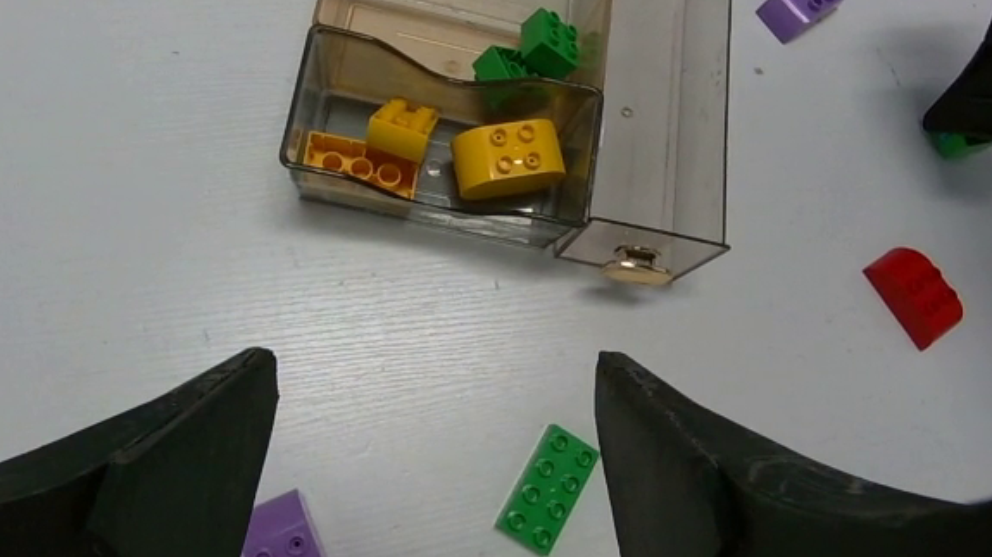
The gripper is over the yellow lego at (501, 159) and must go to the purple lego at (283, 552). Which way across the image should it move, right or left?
left

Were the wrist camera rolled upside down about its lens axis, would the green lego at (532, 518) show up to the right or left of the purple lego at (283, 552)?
left

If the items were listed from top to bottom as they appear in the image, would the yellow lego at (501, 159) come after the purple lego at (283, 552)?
no

